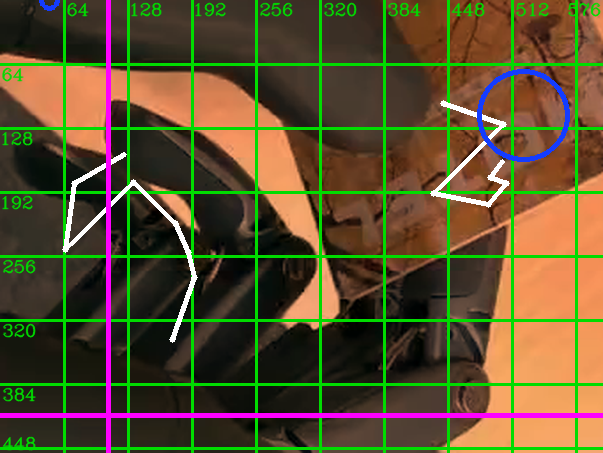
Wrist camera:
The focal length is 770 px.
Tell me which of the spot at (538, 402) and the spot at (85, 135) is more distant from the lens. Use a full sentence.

Between the spot at (85, 135) and the spot at (538, 402), the one that lies farther from the camera is the spot at (538, 402).

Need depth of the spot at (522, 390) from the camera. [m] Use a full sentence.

The spot at (522, 390) appears at a camera distance of 0.253 m.

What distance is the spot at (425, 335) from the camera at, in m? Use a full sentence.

The camera sees the spot at (425, 335) at a depth of 0.129 m.

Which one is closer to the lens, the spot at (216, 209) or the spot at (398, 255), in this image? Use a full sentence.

Between the spot at (216, 209) and the spot at (398, 255), the one that comes first in depth is the spot at (398, 255).

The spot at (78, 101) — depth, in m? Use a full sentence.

The spot at (78, 101) sits 0.197 m from the camera.

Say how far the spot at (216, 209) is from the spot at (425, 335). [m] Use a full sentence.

The distance separating the spot at (216, 209) and the spot at (425, 335) is roughly 0.048 m.

